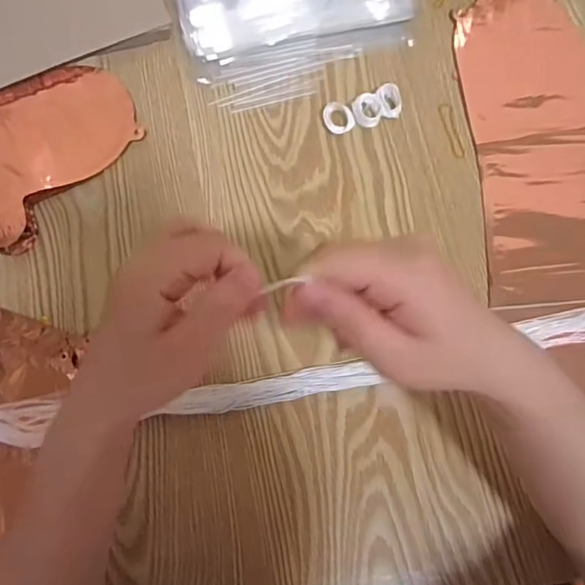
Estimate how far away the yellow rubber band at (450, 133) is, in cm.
44.0
